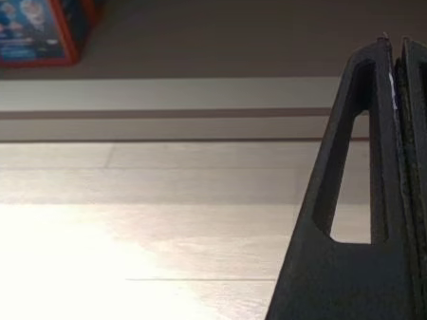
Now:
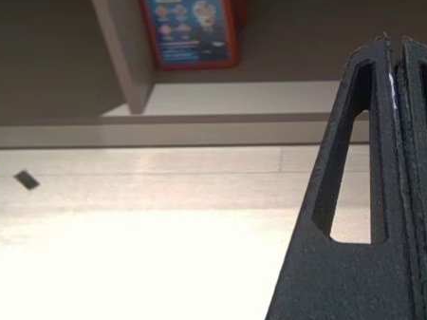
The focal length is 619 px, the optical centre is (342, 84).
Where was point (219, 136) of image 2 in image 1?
[50, 132]
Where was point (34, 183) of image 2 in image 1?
out of view
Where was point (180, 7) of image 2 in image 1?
[8, 5]
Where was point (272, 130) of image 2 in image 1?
[100, 127]
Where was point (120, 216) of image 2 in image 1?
out of view
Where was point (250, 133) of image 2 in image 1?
[80, 129]
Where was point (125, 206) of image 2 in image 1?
out of view
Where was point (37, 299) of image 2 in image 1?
out of view
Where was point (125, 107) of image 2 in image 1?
out of view
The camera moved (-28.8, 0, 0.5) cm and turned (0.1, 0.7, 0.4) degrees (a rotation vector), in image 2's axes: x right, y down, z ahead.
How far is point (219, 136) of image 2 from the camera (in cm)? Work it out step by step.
In image 1: (50, 132)
Lens distortion: small
Corrected for the turn = (50, 132) rotated by (-0.1, -0.7, -0.4) degrees = (41, 135)
Parallax in x = 41 - 219 = -178 px
Pixels from centre = 41 - 342 = -301 px
Depth = (focal length * move right - pixels from centre * move ahead) / parallax = (619 * (-28.8) - (-301) * 0.5) / (-178) = (-17827.2 - (-150.5)) / (-178) = -17676.7 / (-178) = 99.3 cm
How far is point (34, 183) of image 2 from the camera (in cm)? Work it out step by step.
In image 1: out of view, so can't triangulate
Depth ~ 94.4 cm
